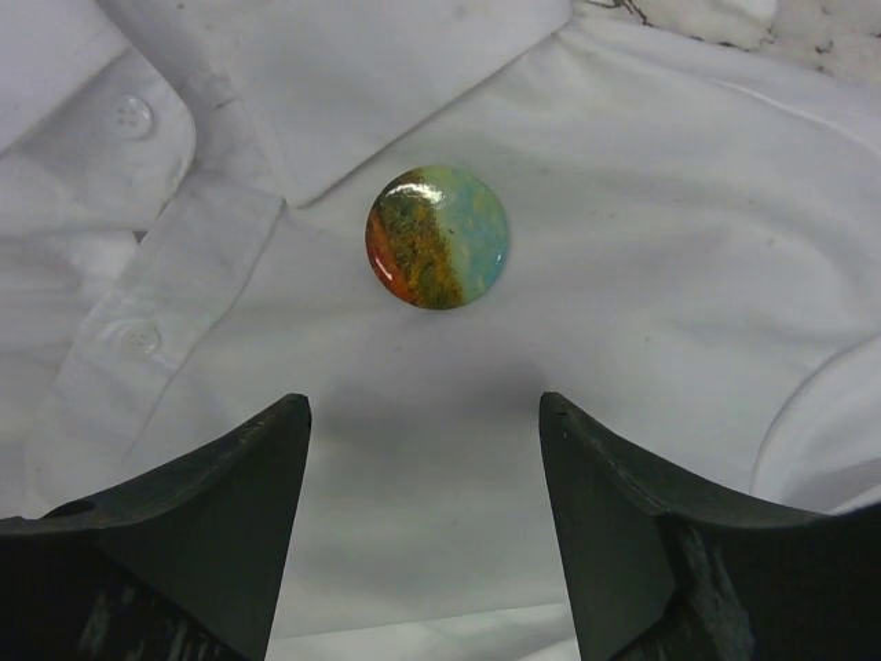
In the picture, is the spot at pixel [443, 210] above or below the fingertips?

In the picture, the spot at pixel [443, 210] is above the fingertips.

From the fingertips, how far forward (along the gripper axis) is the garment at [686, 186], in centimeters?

5.7 cm along the approach axis.

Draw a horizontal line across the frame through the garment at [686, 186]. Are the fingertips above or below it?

In the frame, the fingertips are below the garment at [686, 186].

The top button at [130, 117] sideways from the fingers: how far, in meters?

0.078 m to the left, more or less.

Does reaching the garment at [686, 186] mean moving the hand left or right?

Right for the garment at [686, 186].

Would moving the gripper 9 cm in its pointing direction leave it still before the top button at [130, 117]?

no

